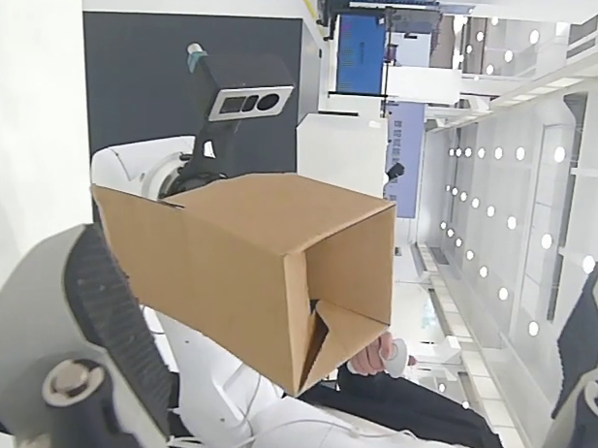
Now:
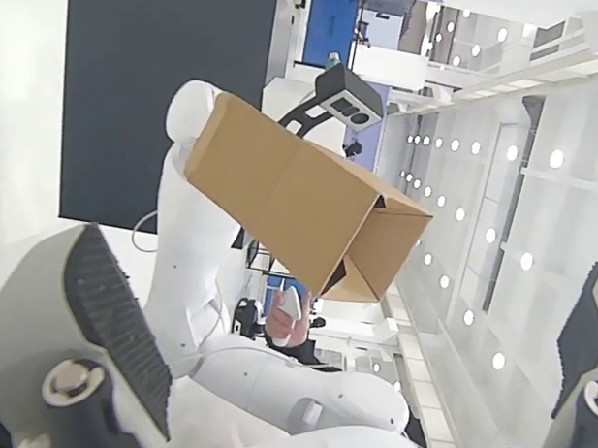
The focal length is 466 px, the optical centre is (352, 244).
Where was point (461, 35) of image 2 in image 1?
[492, 43]
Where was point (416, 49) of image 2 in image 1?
[448, 64]
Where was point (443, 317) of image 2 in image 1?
[506, 330]
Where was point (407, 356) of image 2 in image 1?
[472, 374]
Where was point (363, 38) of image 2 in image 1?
[394, 60]
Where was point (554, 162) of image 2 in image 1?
out of view
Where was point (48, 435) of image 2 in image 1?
on the gripper
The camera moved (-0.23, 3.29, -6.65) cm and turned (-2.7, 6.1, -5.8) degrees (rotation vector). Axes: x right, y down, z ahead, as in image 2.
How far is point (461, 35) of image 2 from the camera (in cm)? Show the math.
In image 1: (492, 43)
Lens distortion: small
Without the rotation = (492, 43) rotated by (2.7, -6.1, 5.8) degrees = (462, 35)
Disparity in x = 462 - 461 = 1 px, too small to triangulate
Estimated depth ≈ 764.2 cm
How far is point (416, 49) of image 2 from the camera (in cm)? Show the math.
In image 1: (448, 64)
Lens distortion: small
Without the rotation = (448, 64) rotated by (2.7, -6.1, 5.8) degrees = (417, 50)
Disparity in x = 417 - 416 = 1 px, too small to triangulate
Estimated depth ≈ 766.6 cm
